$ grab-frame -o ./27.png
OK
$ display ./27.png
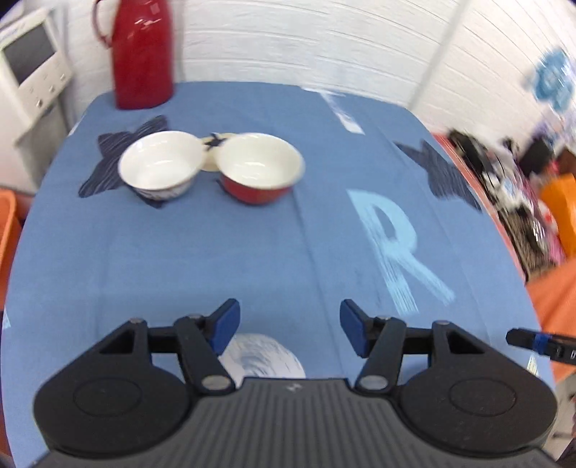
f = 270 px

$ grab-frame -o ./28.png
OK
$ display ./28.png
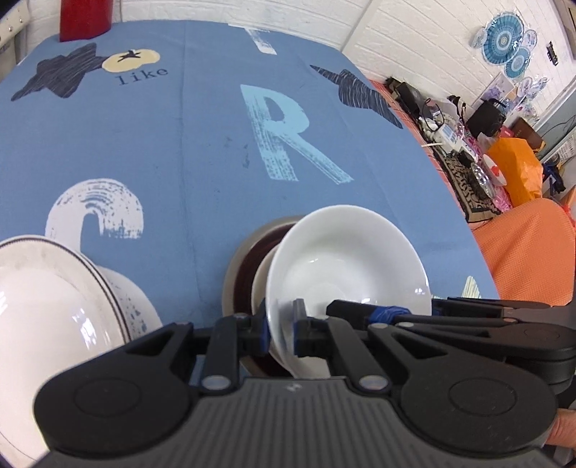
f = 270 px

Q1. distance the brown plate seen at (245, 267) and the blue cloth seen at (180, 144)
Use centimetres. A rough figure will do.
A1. 18 cm

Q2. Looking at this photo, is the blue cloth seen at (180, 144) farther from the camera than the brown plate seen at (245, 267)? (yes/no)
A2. yes

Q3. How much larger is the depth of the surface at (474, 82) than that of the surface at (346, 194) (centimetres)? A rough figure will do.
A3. 58 cm

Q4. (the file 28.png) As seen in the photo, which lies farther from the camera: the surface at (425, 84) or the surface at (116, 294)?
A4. the surface at (425, 84)

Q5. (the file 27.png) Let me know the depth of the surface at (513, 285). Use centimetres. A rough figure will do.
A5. 39 cm

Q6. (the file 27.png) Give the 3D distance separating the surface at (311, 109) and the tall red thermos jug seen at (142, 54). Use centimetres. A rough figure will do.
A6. 37 cm

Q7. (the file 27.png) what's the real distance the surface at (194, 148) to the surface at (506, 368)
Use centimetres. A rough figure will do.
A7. 36 cm

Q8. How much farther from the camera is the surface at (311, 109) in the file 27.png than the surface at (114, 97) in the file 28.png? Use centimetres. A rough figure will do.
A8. 28 cm

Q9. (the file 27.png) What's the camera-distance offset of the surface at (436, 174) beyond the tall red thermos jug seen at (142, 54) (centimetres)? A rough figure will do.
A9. 17 cm

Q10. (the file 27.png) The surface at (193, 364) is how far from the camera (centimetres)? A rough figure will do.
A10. 7 cm

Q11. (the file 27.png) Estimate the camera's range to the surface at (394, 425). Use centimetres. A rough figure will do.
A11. 4 cm

